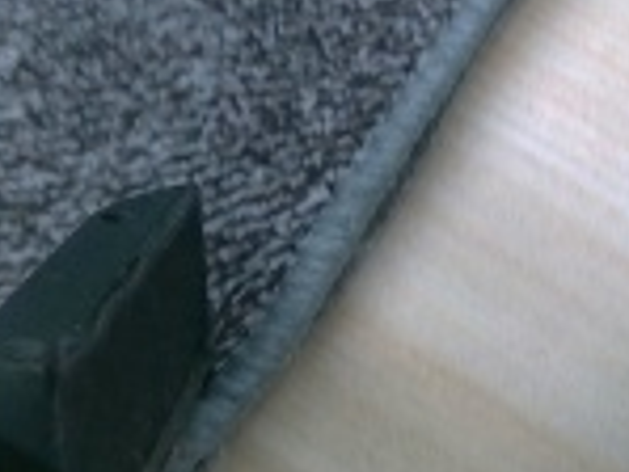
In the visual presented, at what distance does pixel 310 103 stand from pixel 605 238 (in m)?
0.04

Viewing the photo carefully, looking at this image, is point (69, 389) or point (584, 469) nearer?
point (69, 389)

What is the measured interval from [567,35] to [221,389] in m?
0.07

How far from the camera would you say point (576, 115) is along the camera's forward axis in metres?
0.12

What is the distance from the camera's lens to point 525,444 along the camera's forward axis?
10.7 centimetres

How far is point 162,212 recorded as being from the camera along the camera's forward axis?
87 mm

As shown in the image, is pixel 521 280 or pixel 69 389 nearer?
pixel 69 389

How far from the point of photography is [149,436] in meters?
0.08

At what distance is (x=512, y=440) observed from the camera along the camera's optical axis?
0.11 m

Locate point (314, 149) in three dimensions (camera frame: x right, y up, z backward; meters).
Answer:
(0.000, 0.010, -0.102)

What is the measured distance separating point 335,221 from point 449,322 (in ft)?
0.07

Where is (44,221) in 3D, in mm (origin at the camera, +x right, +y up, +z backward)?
(-28, 2, -103)

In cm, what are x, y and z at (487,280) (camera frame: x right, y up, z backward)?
(2.2, -0.6, -11.5)

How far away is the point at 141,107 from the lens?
10.6 centimetres

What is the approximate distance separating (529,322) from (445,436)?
1.7 cm

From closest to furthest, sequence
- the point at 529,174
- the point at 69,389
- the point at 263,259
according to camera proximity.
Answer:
1. the point at 69,389
2. the point at 263,259
3. the point at 529,174

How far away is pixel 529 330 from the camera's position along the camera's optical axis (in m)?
0.11

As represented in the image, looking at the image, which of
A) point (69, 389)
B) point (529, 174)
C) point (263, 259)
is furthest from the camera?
point (529, 174)

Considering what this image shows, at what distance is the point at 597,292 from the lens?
11.2 centimetres

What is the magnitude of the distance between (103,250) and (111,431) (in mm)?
16

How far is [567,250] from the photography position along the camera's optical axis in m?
0.12
